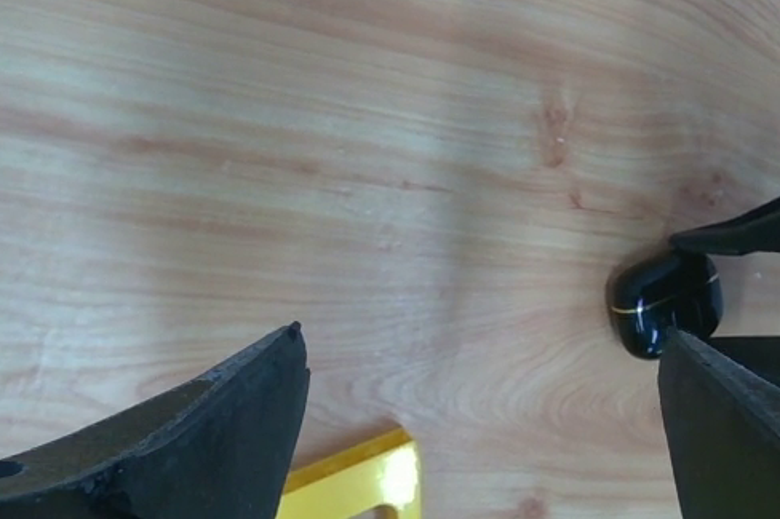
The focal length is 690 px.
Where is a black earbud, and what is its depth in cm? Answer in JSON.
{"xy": [667, 289], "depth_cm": 30.2}
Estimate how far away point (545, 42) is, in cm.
28.3
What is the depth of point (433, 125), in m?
0.269
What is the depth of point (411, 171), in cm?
26.8
